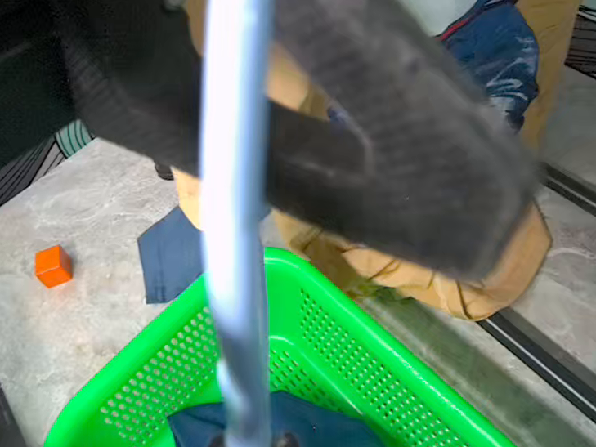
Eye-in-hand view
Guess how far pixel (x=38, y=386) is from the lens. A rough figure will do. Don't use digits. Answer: Fifty-six centimetres.
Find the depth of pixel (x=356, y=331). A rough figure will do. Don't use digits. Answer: Forty-five centimetres.
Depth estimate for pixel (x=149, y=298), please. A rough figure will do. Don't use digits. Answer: Sixty centimetres.
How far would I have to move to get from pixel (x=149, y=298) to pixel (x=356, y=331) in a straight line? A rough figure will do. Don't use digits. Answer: Twenty-five centimetres.
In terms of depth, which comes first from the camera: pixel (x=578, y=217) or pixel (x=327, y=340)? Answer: Pixel (x=327, y=340).
